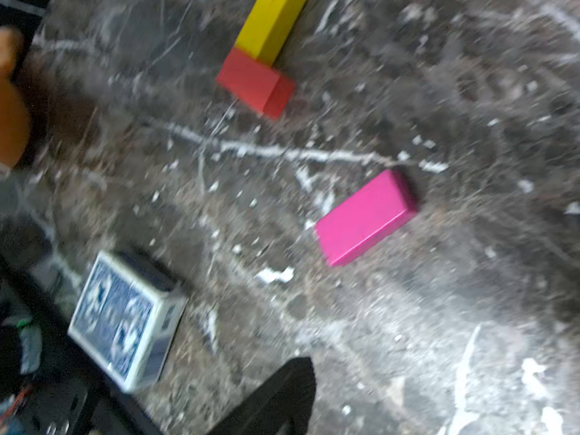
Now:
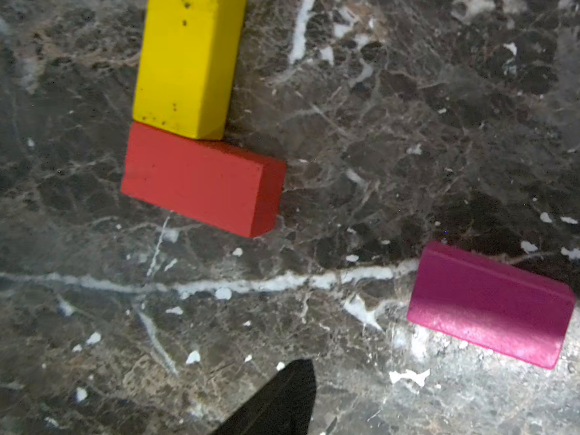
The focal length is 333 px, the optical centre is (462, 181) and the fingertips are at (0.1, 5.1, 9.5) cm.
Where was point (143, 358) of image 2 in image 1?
[190, 182]
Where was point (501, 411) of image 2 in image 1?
[360, 263]
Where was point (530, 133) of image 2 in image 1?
[421, 88]
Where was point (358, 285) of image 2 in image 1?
[308, 161]
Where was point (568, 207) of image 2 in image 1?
[431, 135]
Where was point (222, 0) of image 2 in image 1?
out of view
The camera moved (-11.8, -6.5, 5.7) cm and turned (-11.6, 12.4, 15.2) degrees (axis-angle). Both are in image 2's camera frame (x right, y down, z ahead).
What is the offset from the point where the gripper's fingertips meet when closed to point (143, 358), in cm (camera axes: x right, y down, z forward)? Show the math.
In image 1: (190, 182)
Lens distortion: small, but non-square pixels can throw off triangulation
Depth ≈ 16.3 cm
Right of the camera ≈ -15.7 cm
Down from the camera ≈ 8.1 cm
From the fingertips = (right, down, depth) - fingertips = (-15.7, 8.1, 16.3) - (0.1, 5.1, 9.5) = (-15.8, 3.0, 6.8) cm
If I closed now, would that point be between the fingertips? no
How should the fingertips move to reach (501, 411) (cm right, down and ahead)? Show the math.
In image 1: (360, 263)
Lens distortion: small
With the camera's turn undone = (360, 263) rotated by (11.6, -12.4, -15.2) degrees = (299, 233)
Parallax in x = 299 - 501 = -202 px
Pixels from centre = 299 - 462 = -163 px
Depth = (focal length * move right - pixels from centre * move ahead) / parallax = (333 * (-11.8) - (-163) * 5.7) / (-202) = (-3929.4 - (-929.1)) / (-202) = -3000.3 / (-202) = 14.9 cm
Right of the camera ≈ 1.8 cm
Down from the camera ≈ 9.6 cm
From the fingertips = (right, down, depth) - fingertips = (1.8, 9.6, 14.9) - (0.1, 5.1, 9.5) = (1.7, 4.5, 5.4) cm
If I closed now, would that point be between the fingertips? no
